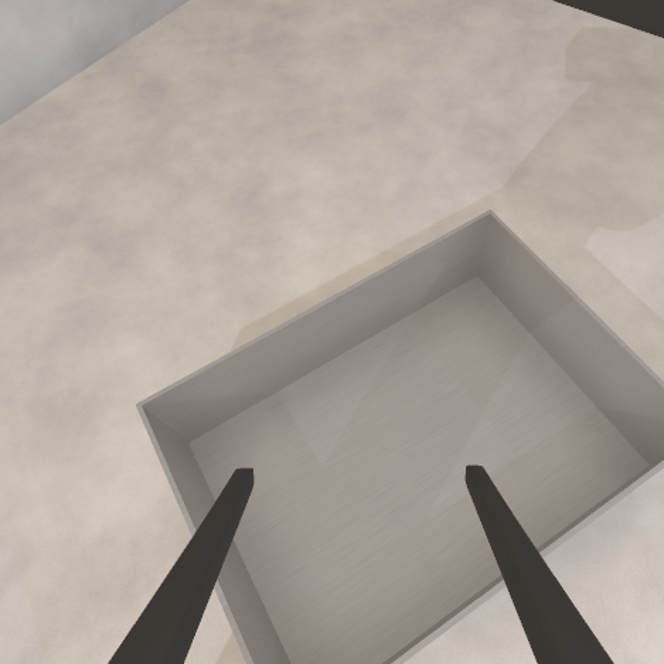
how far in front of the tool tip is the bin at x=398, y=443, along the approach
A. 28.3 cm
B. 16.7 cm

B.

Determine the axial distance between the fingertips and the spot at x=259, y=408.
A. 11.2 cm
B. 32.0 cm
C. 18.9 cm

C.

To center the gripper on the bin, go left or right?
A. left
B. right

B.

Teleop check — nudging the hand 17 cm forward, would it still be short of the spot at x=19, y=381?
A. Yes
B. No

A.

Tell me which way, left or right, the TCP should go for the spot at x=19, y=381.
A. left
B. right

A.

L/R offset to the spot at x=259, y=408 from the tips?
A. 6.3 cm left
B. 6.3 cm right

A.

